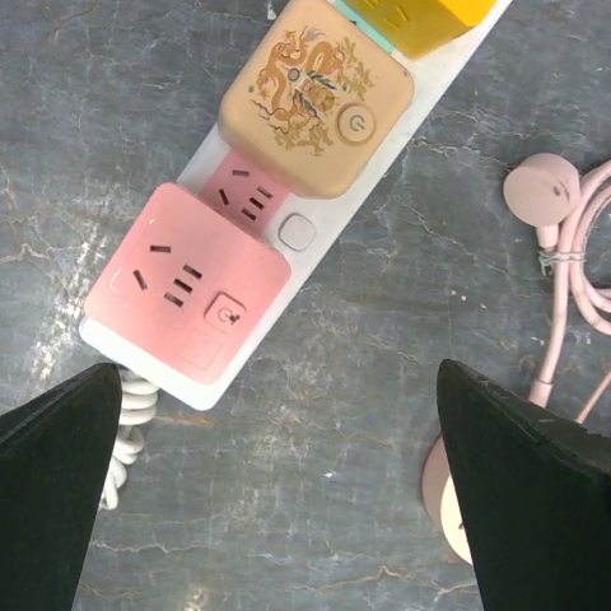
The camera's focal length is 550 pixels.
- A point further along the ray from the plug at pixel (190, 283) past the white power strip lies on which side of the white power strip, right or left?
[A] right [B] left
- [A]
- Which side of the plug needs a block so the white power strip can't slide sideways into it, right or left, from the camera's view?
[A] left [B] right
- [B]
